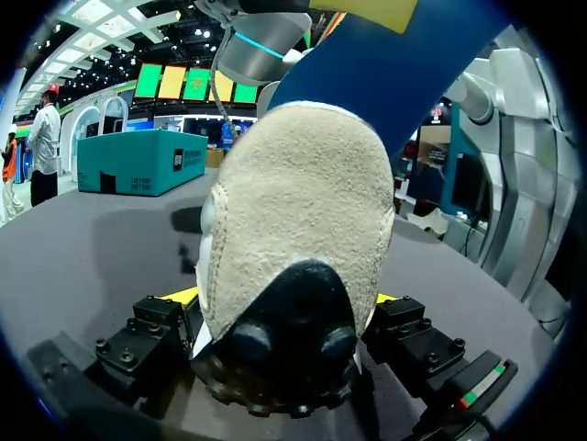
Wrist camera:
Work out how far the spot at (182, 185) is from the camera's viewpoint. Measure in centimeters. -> 46.3cm
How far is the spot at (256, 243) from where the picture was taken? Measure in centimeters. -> 5.4cm
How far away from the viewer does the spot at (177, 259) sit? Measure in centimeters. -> 16.5cm
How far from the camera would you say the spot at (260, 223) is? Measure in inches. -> 2.2in
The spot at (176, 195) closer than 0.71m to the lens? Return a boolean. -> true
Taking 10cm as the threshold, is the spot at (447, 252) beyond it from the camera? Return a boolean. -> true
